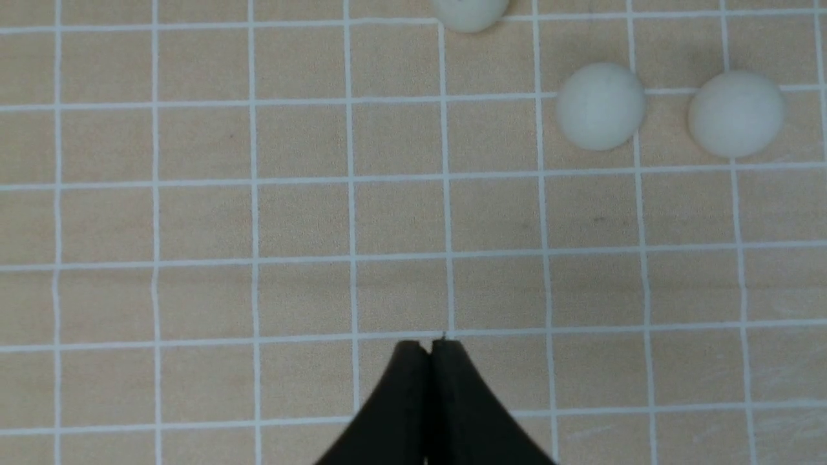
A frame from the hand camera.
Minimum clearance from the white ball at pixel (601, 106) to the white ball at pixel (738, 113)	28 mm
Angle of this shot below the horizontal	86°
